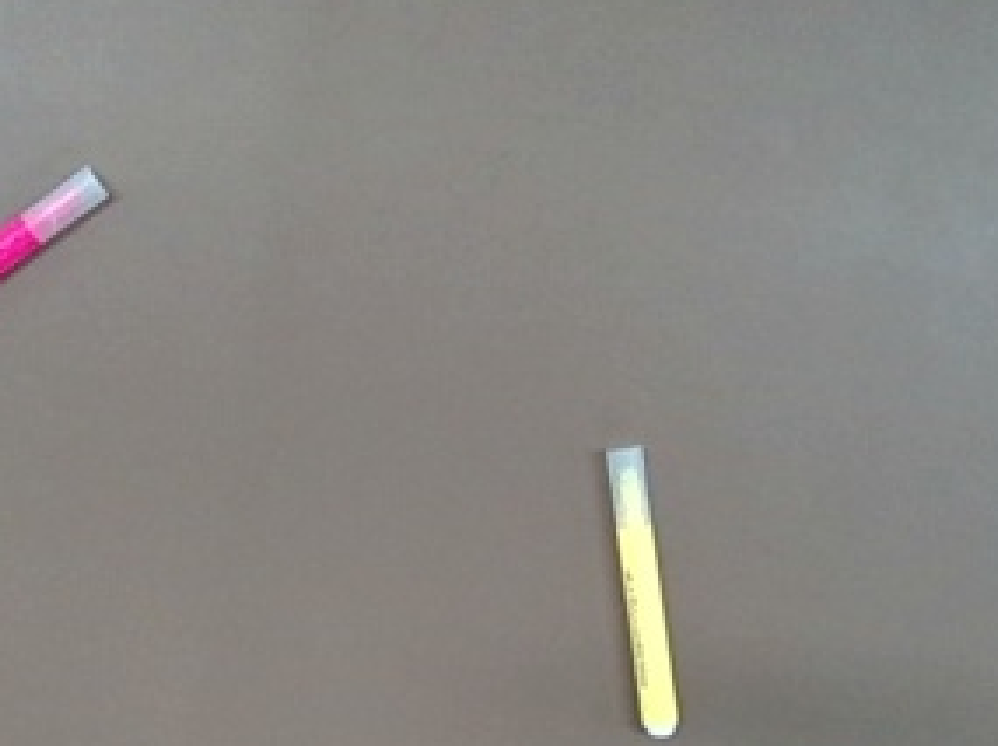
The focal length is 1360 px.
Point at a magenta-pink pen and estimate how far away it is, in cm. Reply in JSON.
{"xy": [78, 194], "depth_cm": 57.9}
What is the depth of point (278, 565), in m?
0.609
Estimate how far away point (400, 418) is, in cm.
59.8
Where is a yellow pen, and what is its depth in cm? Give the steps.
Location: (625, 467)
Edges: (625, 450), (661, 735)
Size in pixels = √((661 − 625)² + (735 − 450)²) = 287 px
Real size ≈ 13.1 cm
Depth = focal length × real size / size in pixels = 1360 × 13.1 / 287 = 62.1 cm
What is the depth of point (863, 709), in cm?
62.0
